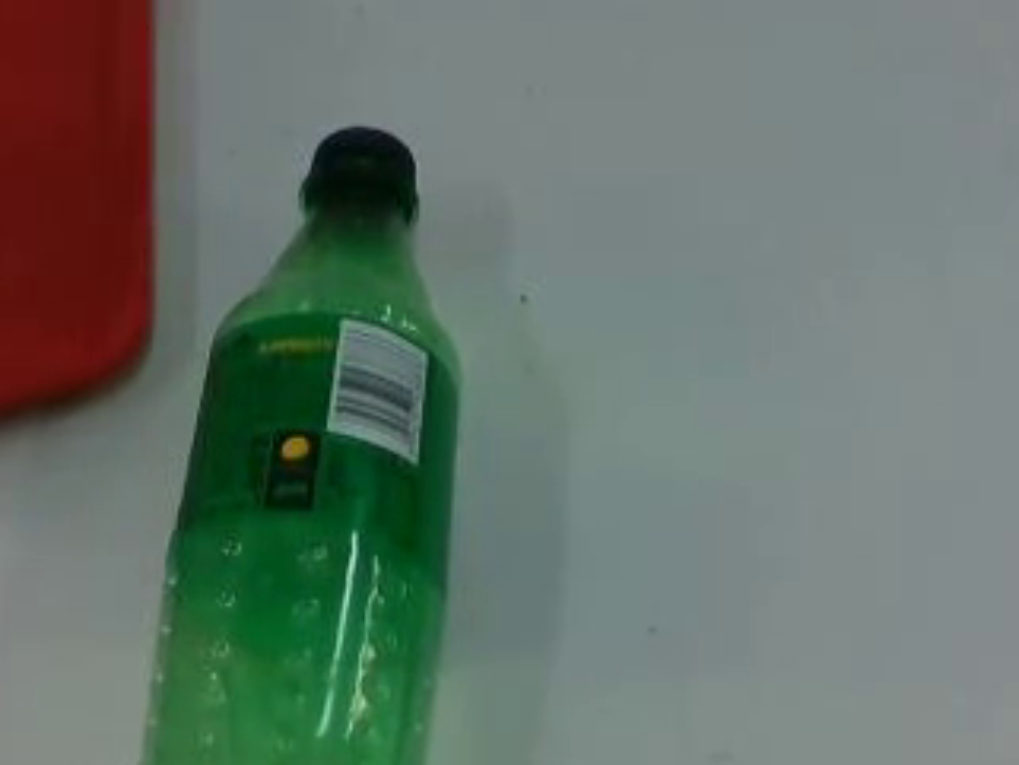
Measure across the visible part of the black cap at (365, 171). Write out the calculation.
True size: about 2.7 cm
Edges: (312, 165), (412, 177)
Size in pixels = sqrt((412 - 312)^2 + (177 - 165)^2) = 101 px
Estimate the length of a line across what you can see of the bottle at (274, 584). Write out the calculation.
True size: about 6.0 cm
Edges: (167, 576), (442, 597)
Size in pixels = sqrt((442 - 167)^2 + (597 - 576)^2) = 276 px
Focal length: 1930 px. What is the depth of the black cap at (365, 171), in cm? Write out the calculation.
Distance from the camera = focal length * true size / size in pixels = 1930 * 2.7 / 101 = 51.6 cm
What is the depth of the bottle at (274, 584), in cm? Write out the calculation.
Distance from the camera = focal length * true size / size in pixels = 1930 * 6.0 / 276 = 42.0 cm
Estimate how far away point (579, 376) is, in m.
0.51
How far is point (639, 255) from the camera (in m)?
0.54
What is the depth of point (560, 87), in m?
0.59
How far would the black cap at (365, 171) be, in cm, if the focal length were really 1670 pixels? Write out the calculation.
Distance from the camera = focal length * true size / size in pixels = 1670 * 2.7 / 101 = 44.6 cm
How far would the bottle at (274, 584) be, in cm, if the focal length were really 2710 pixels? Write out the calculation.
Distance from the camera = focal length * true size / size in pixels = 2710 * 6.0 / 276 = 58.9 cm
